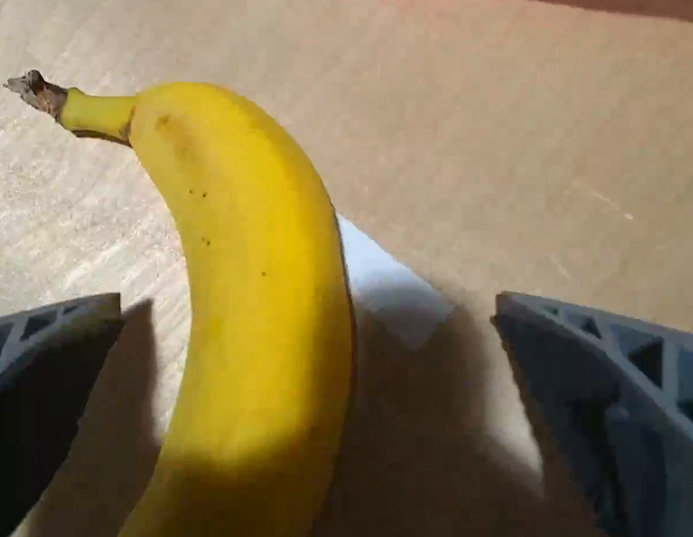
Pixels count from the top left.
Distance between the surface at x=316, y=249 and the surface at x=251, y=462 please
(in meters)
0.04

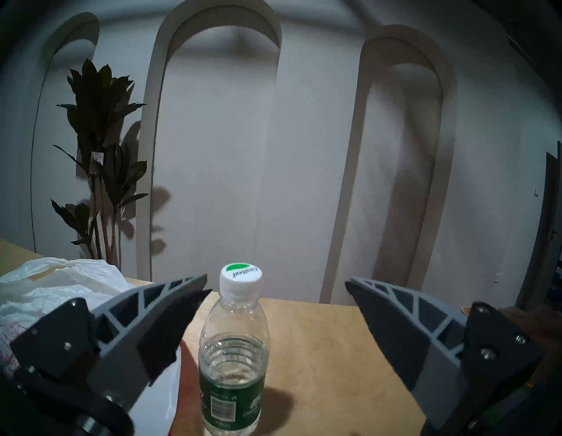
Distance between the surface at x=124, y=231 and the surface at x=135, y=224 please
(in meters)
0.09

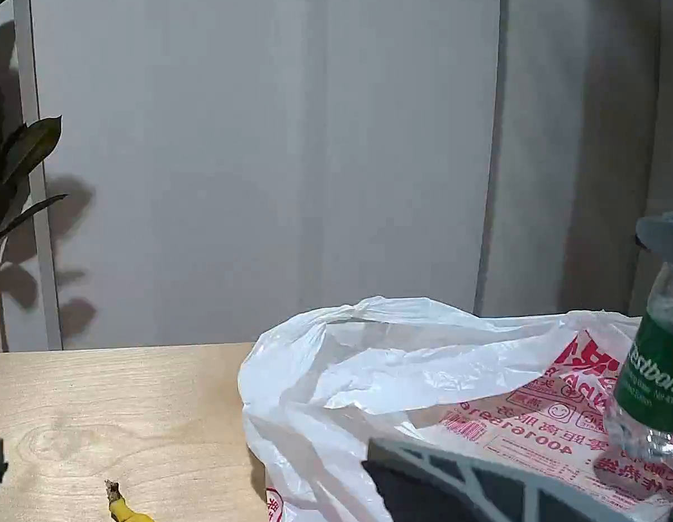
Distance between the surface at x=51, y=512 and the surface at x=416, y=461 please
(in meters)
0.32

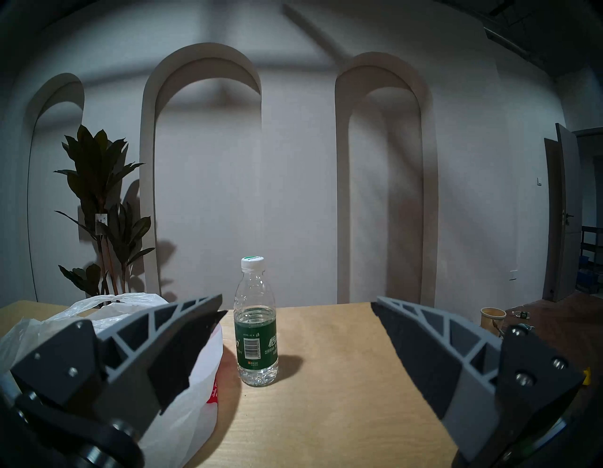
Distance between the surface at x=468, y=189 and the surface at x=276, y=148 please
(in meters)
1.55

